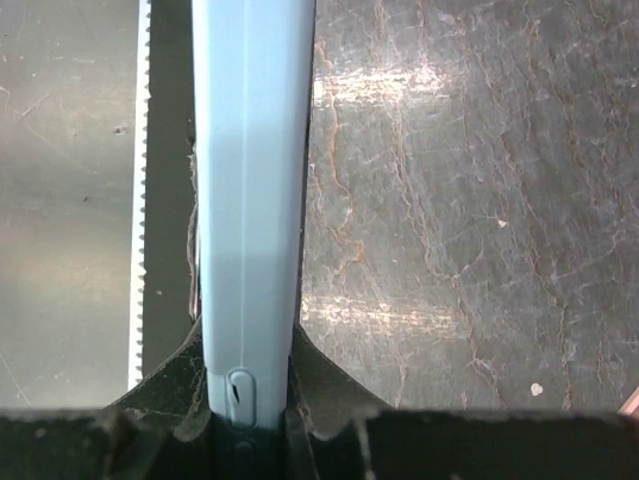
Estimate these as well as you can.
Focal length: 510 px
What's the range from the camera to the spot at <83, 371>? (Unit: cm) ~43.0 cm
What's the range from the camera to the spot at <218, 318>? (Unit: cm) ~6.6 cm
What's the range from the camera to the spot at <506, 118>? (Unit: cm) ~31.4 cm
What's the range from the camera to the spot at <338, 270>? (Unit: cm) ~35.1 cm
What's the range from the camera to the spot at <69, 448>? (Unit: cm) ~3.1 cm
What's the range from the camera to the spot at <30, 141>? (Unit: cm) ~44.2 cm
